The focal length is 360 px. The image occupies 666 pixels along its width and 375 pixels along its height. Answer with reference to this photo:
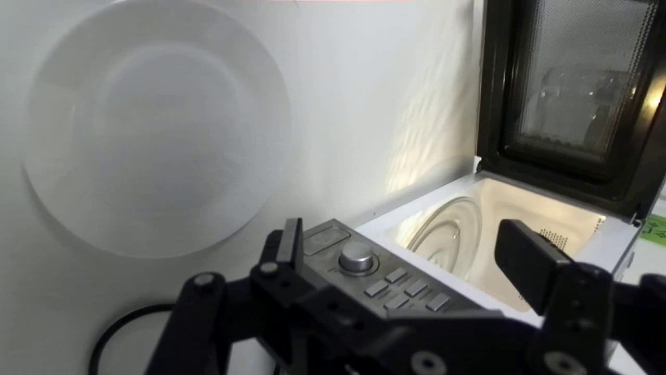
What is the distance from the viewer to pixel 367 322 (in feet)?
0.278

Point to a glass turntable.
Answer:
(450, 236)

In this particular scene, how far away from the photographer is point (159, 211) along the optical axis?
0.282m

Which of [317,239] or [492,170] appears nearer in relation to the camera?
[317,239]

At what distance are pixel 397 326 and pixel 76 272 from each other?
26.5 centimetres

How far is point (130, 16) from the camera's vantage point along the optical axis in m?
0.226

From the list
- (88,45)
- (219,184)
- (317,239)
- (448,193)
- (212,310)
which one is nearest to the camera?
(212,310)

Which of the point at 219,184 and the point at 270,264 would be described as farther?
the point at 219,184

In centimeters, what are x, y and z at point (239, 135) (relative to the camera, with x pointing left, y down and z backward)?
(7.6, -4.4, -30.7)

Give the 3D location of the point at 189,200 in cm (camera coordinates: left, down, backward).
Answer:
(11.5, 1.1, -29.6)

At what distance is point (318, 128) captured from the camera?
36.4 cm

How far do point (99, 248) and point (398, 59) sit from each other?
0.348 meters

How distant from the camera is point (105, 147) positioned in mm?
242

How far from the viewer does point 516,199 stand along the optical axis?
589mm

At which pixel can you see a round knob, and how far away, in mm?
[357, 257], 331 mm

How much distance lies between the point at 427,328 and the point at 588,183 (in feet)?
1.818

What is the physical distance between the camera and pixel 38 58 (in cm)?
20.4

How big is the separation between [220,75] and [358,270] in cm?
20.6

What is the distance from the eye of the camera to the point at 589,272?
0.105 metres

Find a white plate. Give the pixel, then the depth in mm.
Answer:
(156, 130), 261 mm
